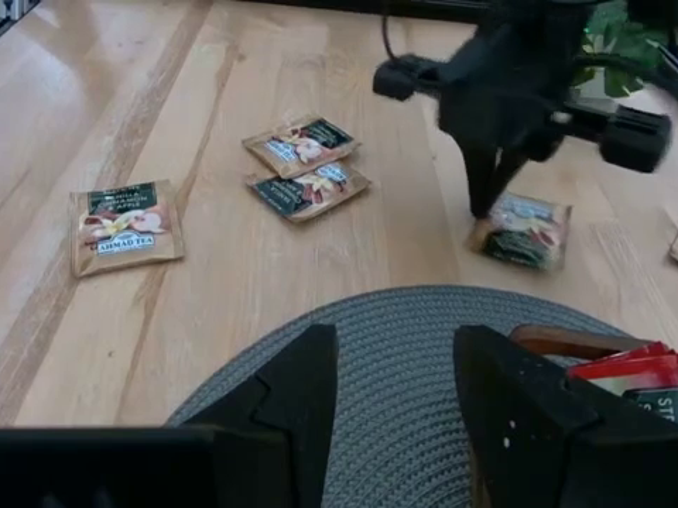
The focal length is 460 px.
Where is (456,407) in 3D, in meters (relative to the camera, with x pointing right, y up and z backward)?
(0.062, -0.081, -0.239)

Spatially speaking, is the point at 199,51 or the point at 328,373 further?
the point at 199,51

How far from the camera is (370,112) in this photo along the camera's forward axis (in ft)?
1.41

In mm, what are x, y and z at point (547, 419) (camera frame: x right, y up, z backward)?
(29, -23, -63)

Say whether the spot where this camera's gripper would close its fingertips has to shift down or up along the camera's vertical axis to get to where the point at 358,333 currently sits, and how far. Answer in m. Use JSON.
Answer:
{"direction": "down", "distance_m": 0.027}

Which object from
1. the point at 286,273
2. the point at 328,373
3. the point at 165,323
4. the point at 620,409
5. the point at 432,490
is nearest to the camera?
the point at 620,409

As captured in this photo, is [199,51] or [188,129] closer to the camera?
[188,129]

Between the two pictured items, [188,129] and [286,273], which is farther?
[188,129]

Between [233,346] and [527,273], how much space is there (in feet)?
0.65

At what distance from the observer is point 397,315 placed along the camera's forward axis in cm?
27.5

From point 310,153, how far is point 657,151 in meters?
0.24

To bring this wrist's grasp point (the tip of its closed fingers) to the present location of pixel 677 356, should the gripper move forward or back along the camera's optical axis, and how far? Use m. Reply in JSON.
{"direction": "forward", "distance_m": 0.055}

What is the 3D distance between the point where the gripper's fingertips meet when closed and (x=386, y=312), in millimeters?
169

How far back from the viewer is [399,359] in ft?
0.84

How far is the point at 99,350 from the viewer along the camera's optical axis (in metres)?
0.24

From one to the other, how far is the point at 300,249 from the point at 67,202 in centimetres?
16.5

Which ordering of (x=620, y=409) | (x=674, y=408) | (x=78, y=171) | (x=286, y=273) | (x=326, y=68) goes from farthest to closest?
(x=326, y=68) > (x=78, y=171) > (x=286, y=273) > (x=674, y=408) > (x=620, y=409)

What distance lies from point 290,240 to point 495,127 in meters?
0.15

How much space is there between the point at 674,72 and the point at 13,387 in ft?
2.23

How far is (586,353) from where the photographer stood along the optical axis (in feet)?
0.64

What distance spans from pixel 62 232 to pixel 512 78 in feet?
0.95

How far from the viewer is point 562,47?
25.0cm

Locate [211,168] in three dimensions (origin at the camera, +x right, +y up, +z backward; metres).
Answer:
(-0.098, 0.066, -0.354)

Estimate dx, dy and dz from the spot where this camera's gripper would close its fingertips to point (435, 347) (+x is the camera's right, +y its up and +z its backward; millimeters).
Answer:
(43, -35, -154)

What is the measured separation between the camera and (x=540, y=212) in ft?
1.14

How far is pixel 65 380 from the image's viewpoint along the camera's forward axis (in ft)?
0.76

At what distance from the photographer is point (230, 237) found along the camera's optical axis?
1.012 ft
